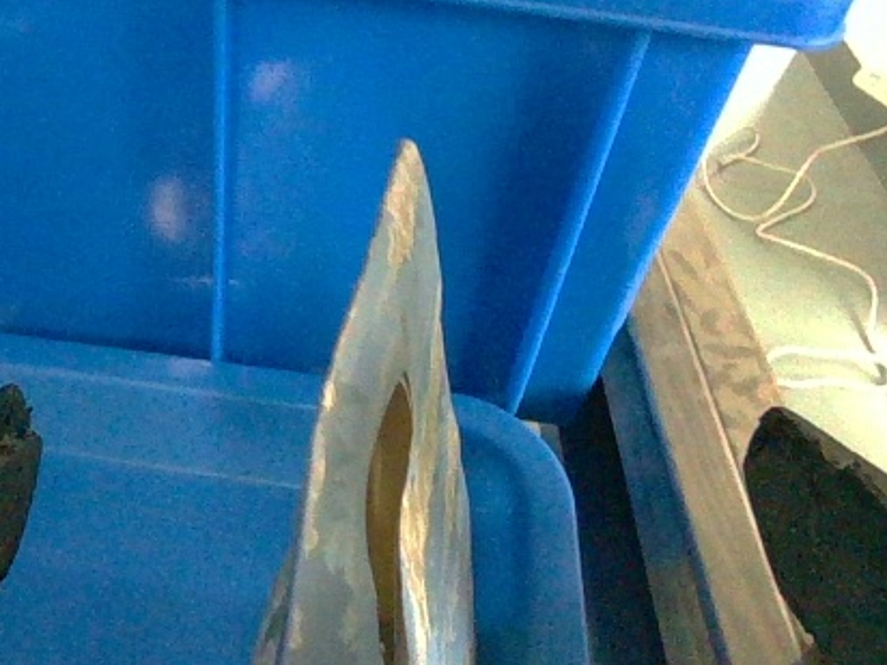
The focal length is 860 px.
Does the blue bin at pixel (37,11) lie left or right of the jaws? left
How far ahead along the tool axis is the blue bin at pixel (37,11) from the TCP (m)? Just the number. 0.122
